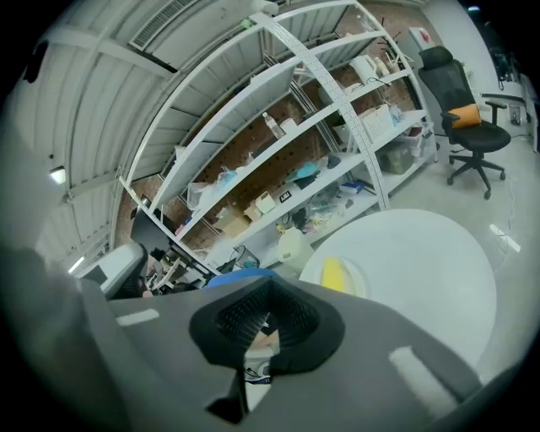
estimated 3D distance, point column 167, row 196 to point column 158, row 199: 7.1 inches
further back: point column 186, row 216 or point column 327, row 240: point column 186, row 216
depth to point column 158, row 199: 38.0 inches
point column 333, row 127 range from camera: 45.5 inches
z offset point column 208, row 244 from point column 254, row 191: 15.0 inches
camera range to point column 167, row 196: 44.5 inches
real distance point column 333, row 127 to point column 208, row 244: 94.0 inches
